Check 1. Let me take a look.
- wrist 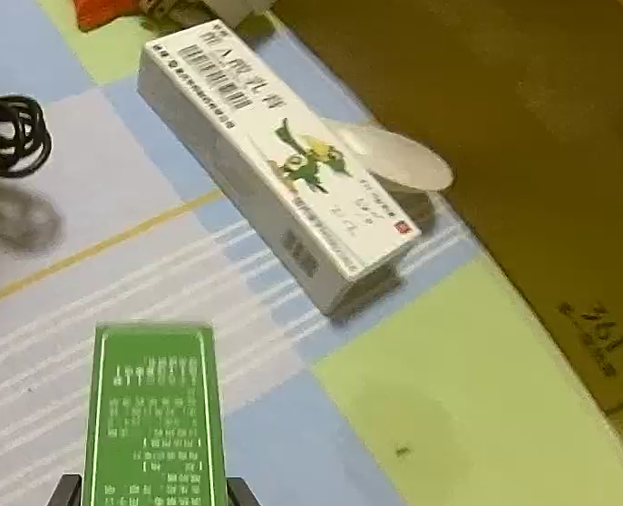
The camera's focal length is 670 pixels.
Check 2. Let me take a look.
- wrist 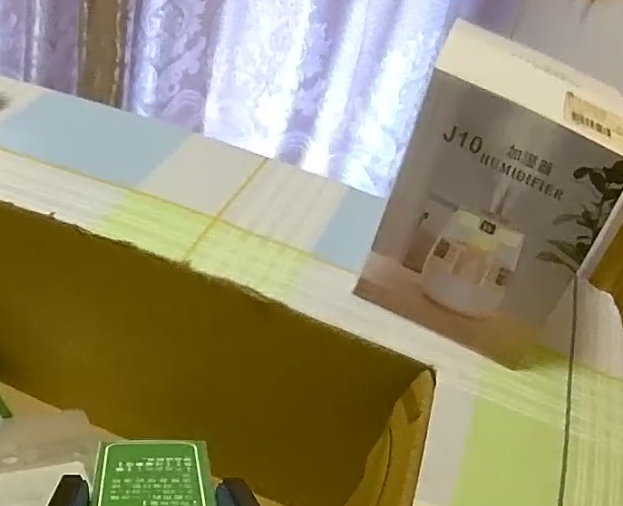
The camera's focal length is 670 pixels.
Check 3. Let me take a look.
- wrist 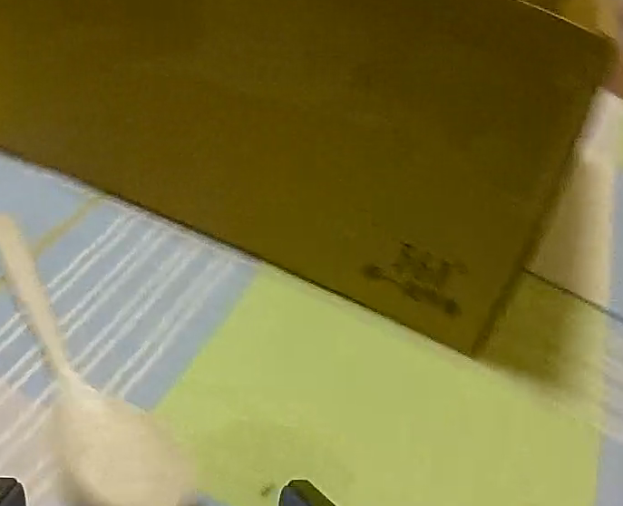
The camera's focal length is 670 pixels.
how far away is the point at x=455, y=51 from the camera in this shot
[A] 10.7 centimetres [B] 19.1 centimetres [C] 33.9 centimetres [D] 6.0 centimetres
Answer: B
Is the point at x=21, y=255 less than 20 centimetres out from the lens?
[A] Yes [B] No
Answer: B
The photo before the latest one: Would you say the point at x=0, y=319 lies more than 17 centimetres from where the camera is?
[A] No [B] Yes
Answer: B
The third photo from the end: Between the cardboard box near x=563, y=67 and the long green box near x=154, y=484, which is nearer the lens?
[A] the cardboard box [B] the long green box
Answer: B
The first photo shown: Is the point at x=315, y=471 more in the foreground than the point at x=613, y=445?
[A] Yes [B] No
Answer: A
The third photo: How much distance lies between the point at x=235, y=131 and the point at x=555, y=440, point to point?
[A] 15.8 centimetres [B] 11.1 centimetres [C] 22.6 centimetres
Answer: A
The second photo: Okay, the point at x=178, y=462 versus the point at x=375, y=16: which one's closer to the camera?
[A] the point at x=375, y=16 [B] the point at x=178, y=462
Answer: B
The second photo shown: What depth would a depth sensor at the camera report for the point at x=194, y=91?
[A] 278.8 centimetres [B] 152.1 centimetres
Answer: B
